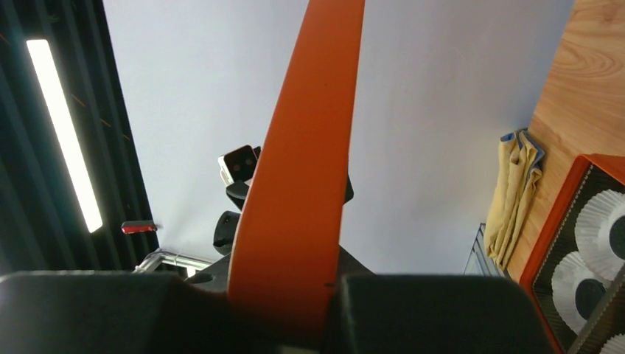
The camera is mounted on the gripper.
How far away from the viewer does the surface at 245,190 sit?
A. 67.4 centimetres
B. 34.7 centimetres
B. 34.7 centimetres
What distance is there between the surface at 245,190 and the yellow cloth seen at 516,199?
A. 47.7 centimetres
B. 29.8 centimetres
A. 47.7 centimetres
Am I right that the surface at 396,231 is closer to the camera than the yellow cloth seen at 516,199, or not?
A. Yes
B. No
B. No
